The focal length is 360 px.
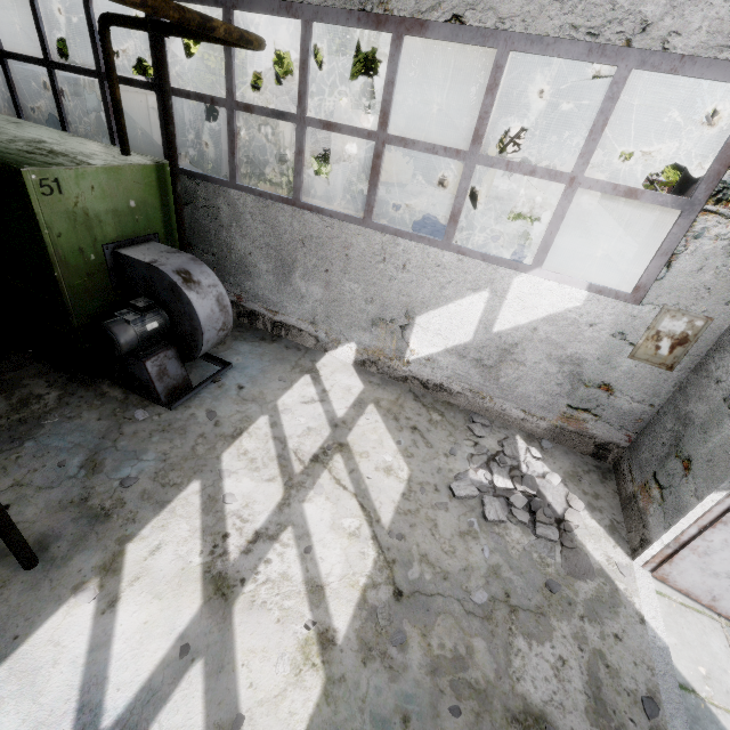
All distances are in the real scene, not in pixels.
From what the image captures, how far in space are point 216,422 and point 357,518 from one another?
252 centimetres

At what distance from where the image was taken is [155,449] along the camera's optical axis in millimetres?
4855

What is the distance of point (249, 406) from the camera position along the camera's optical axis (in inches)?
229

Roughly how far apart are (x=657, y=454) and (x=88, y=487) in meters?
7.30

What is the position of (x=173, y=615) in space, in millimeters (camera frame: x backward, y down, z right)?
(-3416, 2343, -1788)

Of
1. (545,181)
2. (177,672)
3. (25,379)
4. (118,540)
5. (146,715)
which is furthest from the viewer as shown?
(545,181)

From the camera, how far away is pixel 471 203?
414 inches

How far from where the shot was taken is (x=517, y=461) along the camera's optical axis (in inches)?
228

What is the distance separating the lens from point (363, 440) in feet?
18.4

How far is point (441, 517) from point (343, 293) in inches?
156

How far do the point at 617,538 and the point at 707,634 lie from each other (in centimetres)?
117

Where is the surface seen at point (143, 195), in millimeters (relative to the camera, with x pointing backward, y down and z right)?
(-5285, -2453, -3212)

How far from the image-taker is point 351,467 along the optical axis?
5168 mm

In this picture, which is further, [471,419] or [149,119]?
[149,119]

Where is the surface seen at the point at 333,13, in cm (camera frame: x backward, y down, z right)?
(-468, -451, -40)

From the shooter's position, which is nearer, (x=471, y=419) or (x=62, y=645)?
(x=62, y=645)

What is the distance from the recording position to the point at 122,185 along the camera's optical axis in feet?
16.3

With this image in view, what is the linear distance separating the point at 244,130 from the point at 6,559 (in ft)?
72.8

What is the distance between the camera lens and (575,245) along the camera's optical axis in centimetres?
2045

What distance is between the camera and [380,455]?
543 centimetres

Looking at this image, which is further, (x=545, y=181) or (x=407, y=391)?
(x=545, y=181)

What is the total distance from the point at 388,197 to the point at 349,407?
2013 centimetres

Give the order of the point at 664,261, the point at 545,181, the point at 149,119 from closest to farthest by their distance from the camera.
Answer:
the point at 664,261 < the point at 149,119 < the point at 545,181
